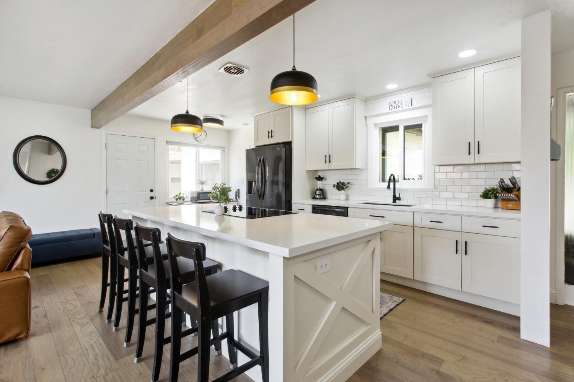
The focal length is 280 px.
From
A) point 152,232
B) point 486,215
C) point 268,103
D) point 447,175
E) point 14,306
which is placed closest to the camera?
point 152,232

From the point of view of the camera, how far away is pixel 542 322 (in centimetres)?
207

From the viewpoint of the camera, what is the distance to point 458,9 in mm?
2045

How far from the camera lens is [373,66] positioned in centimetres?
304

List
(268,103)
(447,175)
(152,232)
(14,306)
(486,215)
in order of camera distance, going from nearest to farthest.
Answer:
(152,232), (14,306), (486,215), (447,175), (268,103)

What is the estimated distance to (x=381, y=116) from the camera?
4066 millimetres

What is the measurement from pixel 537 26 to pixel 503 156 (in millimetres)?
1176

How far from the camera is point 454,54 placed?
2.74m

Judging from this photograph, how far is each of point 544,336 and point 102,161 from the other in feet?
20.4

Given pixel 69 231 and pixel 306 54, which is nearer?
pixel 306 54

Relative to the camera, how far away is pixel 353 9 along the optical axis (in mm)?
2027

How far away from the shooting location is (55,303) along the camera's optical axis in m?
2.81

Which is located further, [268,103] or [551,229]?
[268,103]

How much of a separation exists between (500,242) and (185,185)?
571 cm

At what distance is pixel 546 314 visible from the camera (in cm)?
205

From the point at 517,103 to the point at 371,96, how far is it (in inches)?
71.7

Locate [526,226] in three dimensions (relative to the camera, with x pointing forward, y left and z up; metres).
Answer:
(2.11, -1.82, -0.27)

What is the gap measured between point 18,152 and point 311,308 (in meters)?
5.14

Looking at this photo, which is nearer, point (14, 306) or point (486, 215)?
point (14, 306)

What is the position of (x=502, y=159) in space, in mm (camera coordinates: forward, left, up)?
(2787, -2170, 316)

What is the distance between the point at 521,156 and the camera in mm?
2107

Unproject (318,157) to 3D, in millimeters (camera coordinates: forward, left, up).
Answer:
(4453, -501, 535)

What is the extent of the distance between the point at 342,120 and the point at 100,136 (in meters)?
4.28
